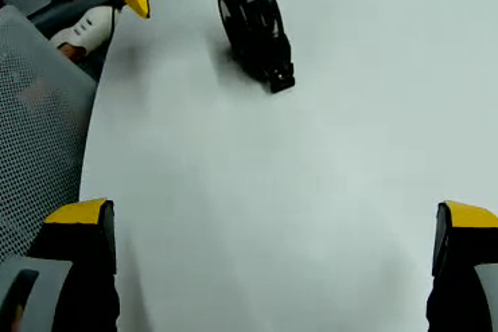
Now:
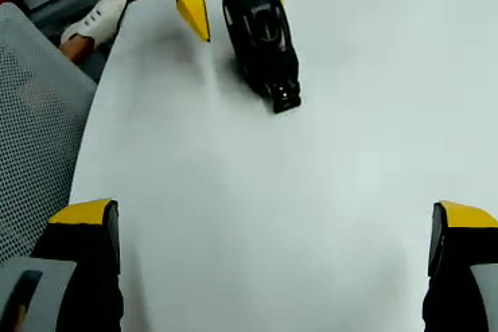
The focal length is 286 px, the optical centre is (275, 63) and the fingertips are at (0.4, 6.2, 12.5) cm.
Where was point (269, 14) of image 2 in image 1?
[263, 3]
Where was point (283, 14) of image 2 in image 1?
[274, 3]
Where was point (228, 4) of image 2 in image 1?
out of view
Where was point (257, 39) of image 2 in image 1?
[253, 26]
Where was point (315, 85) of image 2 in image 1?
[309, 72]
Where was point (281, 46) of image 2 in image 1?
[274, 32]
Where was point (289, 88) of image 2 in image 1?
[283, 70]
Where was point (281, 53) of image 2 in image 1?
[274, 38]
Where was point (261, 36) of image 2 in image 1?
[257, 23]
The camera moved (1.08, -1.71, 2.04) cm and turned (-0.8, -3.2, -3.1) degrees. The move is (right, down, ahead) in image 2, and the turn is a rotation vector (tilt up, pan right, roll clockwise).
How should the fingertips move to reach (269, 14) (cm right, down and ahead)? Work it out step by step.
In image 1: (263, 3)
Lens distortion: small
Corrected for the turn = (263, 3) rotated by (0.8, 3.2, 3.1) degrees = (282, -1)
Parallax in y = -1 - 14 = -15 px
Pixels from centre = -1 - 63 = -64 px
Depth = (focal length * move down - pixels from centre * move ahead) / parallax = (286 * (-1.71) - (-64) * 2.04) / (-15) = (-489.06 - (-130.56)) / (-15) = -358.5 / (-15) = 23.9 cm
Right of the camera = (x - centre x) * depth / focal length = (269 - 275) * 23.9 / 286 = -0.5 cm
Down from the camera = (y - centre y) * depth / focal length = (14 - 63) * 23.9 / 286 = -4.1 cm
Offset = (right, down, depth) - fingertips = (-0.5, -4.1, 23.9) - (0.4, 6.2, 12.5) = (-0.9, -10.3, 11.4) cm
If I closed now, would that point be between the fingertips? no
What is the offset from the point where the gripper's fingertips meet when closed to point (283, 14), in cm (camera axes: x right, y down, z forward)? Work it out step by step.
In image 1: (274, 3)
Lens distortion: small
Corrected for the turn = (274, 3) rotated by (0.8, 3.2, 3.1) degrees = (293, -1)
Parallax in y = -1 - 14 = -15 px
Pixels from centre = -1 - 63 = -64 px
Depth = (focal length * move down - pixels from centre * move ahead) / parallax = (286 * (-1.71) - (-64) * 2.04) / (-15) = (-489.06 - (-130.56)) / (-15) = -358.5 / (-15) = 23.9 cm
Right of the camera = (x - centre x) * depth / focal length = (283 - 275) * 23.9 / 286 = 0.7 cm
Down from the camera = (y - centre y) * depth / focal length = (14 - 63) * 23.9 / 286 = -4.1 cm
Offset = (right, down, depth) - fingertips = (0.7, -4.1, 23.9) - (0.4, 6.2, 12.5) = (0.3, -10.3, 11.4) cm
If I closed now, would that point be between the fingertips? no
